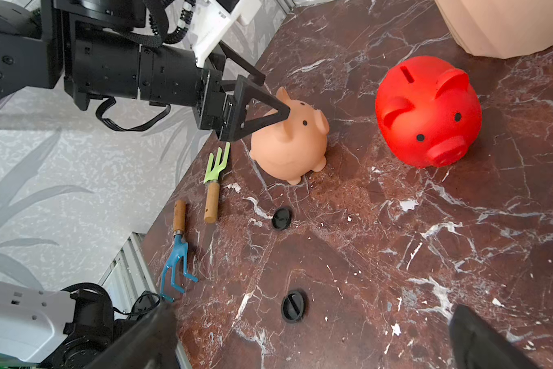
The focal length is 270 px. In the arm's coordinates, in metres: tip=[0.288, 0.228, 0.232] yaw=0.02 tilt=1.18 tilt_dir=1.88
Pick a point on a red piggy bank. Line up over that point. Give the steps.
Red piggy bank: at (428, 109)
Where the gripper would land: (452, 351)
Offset right in the picture ≈ 0.047 m, after correcting for the viewing angle (in raw pixels, the point is left of the landing spot)
Offset up in the picture ≈ 0.175 m
Picture right, in the arm's axes = (cos(yaw), sin(yaw)) = (cos(0.02), sin(0.02)) = (1.000, 0.020)
Picture up, in the arm's axes = (-sin(yaw), cos(yaw)) = (-0.020, 1.000)
Move = offset right * picture right + offset up * picture up = 0.047 * (1.000, 0.020) + 0.175 * (-0.020, 1.000) = (0.043, 0.176) m
Goal = tip + move = (0.288, 0.228) + (0.043, 0.176) = (0.331, 0.404) m
Distance to move = sqrt(0.043^2 + 0.176^2) = 0.181 m
Lined up already (within 0.02 m)? 0.181 >= 0.02, so no
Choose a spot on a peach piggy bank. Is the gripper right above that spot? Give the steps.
Peach piggy bank: at (290, 144)
Where the gripper would land: (452, 351)
Offset right in the picture ≈ -0.132 m
Offset up in the picture ≈ 0.222 m
Picture right, in the arm's axes = (cos(yaw), sin(yaw)) = (cos(0.02), sin(0.02)) = (1.000, 0.020)
Picture up, in the arm's axes = (-sin(yaw), cos(yaw)) = (-0.020, 1.000)
Move = offset right * picture right + offset up * picture up = -0.132 * (1.000, 0.020) + 0.222 * (-0.020, 1.000) = (-0.136, 0.219) m
Goal = tip + move = (0.288, 0.228) + (-0.136, 0.219) = (0.152, 0.447) m
Distance to move = sqrt((-0.136)^2 + 0.219^2) = 0.258 m
Lined up (within 0.02 m)? 0.258 >= 0.02, so no
